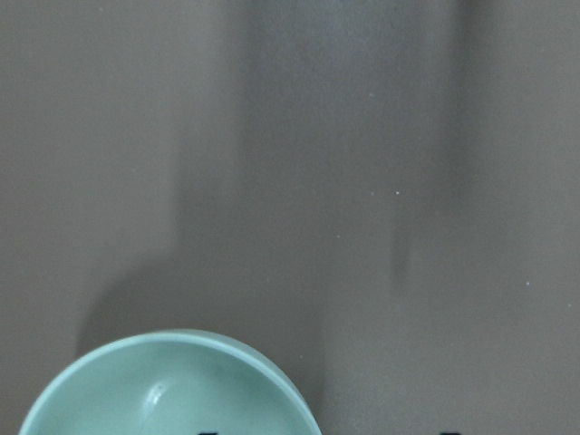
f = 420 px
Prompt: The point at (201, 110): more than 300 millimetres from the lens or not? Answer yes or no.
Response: no

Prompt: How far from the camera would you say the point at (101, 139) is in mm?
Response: 226 millimetres

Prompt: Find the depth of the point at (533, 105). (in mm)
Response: 217 millimetres

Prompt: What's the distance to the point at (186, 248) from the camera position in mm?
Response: 226 millimetres

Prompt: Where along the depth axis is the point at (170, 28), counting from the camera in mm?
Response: 223 millimetres

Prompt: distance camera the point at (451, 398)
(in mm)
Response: 224 millimetres

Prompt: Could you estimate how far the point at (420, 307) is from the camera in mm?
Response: 223 millimetres

